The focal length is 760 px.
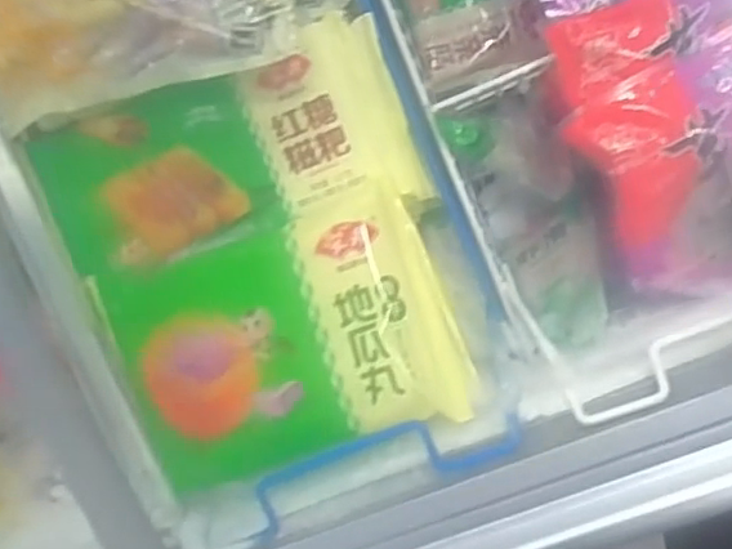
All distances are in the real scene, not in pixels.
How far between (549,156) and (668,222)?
0.489ft

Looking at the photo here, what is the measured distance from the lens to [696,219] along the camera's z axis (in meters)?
0.531

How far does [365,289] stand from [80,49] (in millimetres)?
258

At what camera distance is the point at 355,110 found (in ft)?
1.864

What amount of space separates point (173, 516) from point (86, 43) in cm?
33.2

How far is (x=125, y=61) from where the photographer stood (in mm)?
530

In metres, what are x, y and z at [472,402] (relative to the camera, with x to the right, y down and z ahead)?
(0.075, 0.090, 0.533)

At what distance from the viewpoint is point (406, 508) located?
51.1 cm

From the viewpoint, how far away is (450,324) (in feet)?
1.851

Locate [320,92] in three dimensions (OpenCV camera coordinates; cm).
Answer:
(-3.3, -13.5, 56.6)

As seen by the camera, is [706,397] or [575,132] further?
[575,132]

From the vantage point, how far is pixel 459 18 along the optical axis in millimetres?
665

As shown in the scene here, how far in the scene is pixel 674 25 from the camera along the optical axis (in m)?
0.525

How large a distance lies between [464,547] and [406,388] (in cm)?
11.0

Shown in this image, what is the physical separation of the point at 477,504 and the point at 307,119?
11.83 inches

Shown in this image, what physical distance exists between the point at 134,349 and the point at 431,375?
20.9 centimetres

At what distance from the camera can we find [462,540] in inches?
19.61

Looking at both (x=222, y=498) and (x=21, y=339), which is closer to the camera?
(x=21, y=339)

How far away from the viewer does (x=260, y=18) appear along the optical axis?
51.8 cm

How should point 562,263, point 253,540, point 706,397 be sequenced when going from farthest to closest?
point 562,263, point 253,540, point 706,397

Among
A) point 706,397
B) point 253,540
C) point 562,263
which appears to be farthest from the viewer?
point 562,263

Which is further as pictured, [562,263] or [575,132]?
[562,263]

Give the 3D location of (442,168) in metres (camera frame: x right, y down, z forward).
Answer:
(0.060, -0.082, 0.584)
